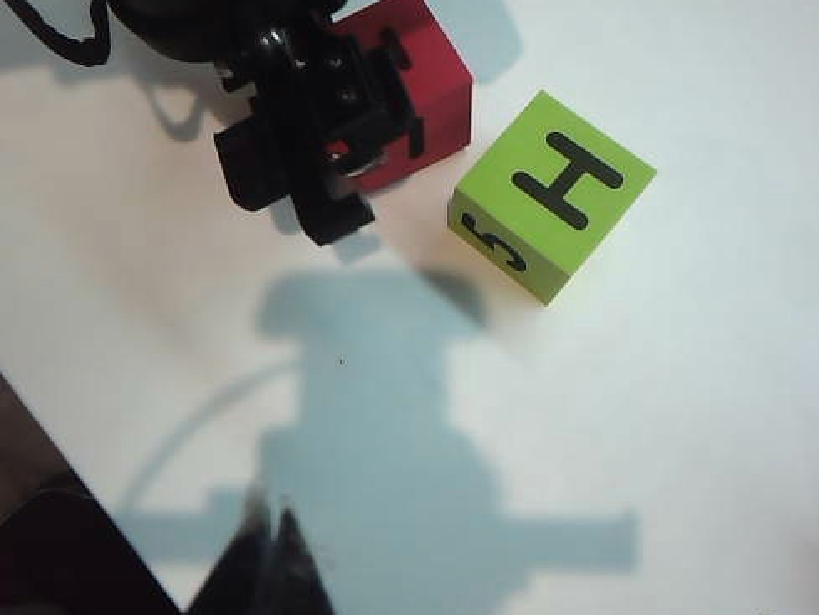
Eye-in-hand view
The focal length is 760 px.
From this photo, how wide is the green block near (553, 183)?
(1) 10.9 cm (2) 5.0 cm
2
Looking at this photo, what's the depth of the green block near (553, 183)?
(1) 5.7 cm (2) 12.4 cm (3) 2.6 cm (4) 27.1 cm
4
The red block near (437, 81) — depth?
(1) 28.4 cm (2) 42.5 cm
1
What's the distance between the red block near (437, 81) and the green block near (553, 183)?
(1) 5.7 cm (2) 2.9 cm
1
